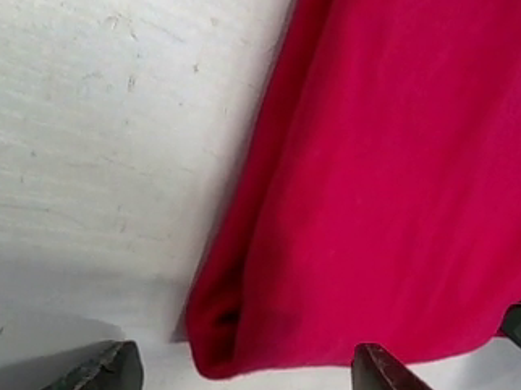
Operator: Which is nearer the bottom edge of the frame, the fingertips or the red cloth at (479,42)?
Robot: The fingertips
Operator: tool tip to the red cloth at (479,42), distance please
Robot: Roughly 11.2 centimetres
